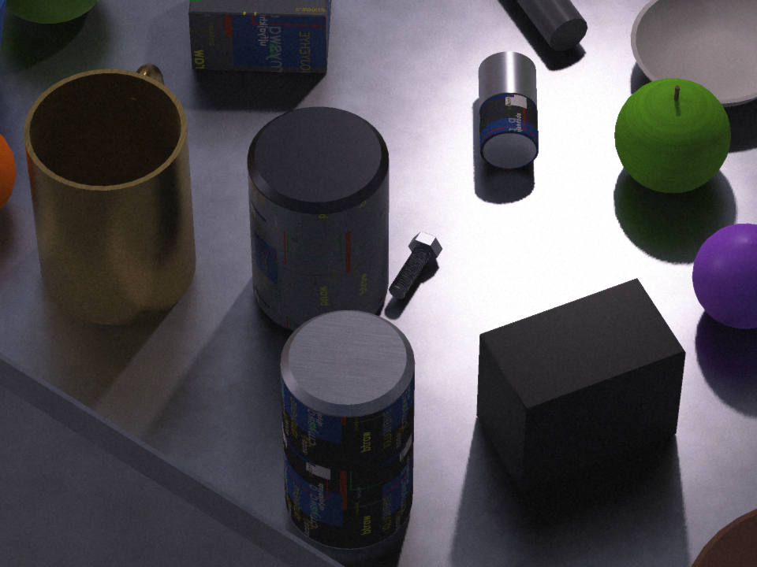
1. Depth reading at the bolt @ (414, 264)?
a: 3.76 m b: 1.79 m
b: 1.79 m
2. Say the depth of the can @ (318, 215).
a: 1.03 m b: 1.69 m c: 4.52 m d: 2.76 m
b: 1.69 m
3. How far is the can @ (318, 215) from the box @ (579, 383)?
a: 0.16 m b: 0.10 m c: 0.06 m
a: 0.16 m
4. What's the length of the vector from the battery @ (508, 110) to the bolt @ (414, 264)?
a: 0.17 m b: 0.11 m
b: 0.11 m
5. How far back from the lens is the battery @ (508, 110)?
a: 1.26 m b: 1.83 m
b: 1.83 m
